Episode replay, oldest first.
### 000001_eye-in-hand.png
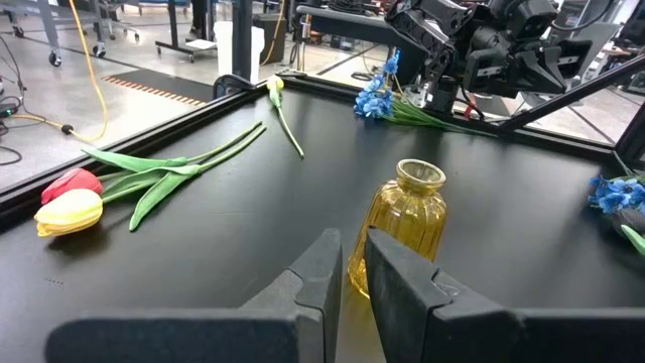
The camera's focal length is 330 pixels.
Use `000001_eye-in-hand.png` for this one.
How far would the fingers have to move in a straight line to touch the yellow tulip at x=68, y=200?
approximately 28.2 centimetres

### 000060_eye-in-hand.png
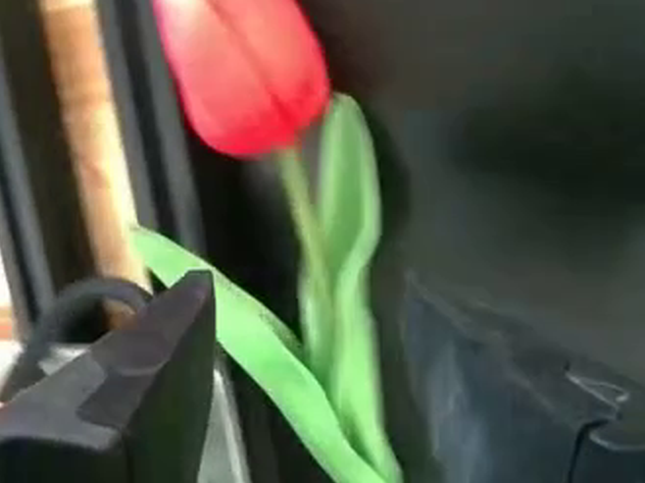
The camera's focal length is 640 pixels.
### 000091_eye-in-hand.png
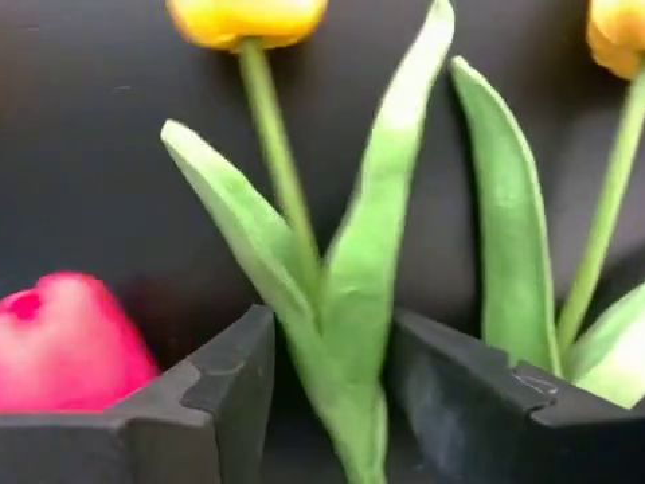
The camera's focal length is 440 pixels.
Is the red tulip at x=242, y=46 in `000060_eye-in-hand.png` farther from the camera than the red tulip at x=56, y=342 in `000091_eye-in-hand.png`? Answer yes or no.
yes

